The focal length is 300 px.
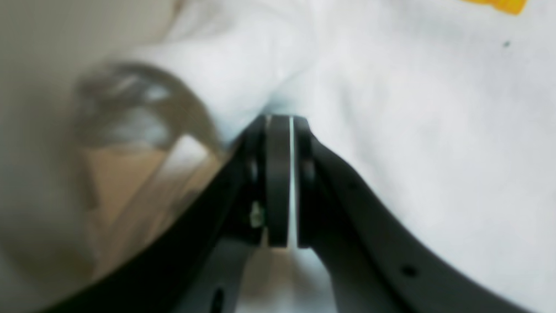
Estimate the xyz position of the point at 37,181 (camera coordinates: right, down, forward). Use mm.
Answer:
(-130, 14, 167)

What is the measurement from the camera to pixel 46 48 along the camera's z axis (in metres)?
0.169

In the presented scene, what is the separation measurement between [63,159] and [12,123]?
0.037 meters

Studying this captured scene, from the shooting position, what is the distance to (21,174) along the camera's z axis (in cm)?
16.9

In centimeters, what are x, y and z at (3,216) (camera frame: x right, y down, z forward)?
(-15.1, 3.3, 16.9)

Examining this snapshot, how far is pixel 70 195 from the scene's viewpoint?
0.540 feet

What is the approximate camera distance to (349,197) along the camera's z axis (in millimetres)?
77

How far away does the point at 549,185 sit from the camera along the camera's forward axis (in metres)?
0.137

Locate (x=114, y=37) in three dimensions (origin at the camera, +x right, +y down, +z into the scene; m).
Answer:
(-0.086, -0.063, 0.164)

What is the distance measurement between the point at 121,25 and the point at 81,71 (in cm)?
3.2

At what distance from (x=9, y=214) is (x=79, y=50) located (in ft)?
0.321

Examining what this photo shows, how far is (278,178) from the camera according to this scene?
90 mm

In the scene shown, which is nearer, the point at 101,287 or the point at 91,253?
the point at 101,287

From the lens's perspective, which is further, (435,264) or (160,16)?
(160,16)

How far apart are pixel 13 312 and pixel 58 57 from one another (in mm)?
143

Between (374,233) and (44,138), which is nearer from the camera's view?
(374,233)

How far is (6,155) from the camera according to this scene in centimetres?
17.0

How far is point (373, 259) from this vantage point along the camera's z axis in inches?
2.28

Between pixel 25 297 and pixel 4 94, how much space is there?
11.3 cm

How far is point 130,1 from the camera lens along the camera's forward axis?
0.163 m
